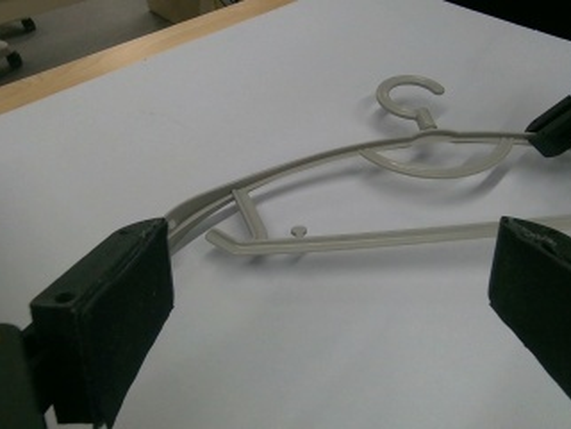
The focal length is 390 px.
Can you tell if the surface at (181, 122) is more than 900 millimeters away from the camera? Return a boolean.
false
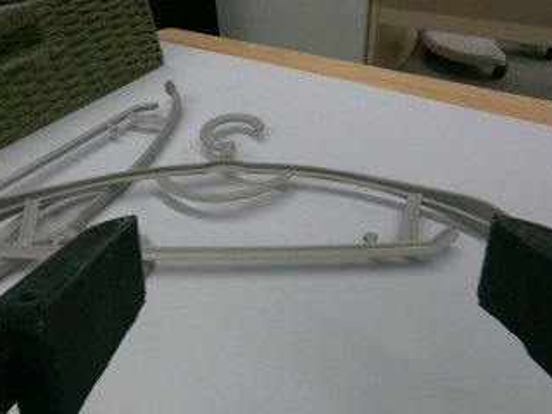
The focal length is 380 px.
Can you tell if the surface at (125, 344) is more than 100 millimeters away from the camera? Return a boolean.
true
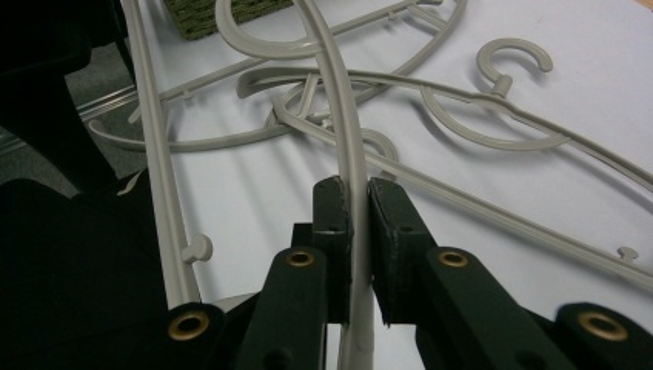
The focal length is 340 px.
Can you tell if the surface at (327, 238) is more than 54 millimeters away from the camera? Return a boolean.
true
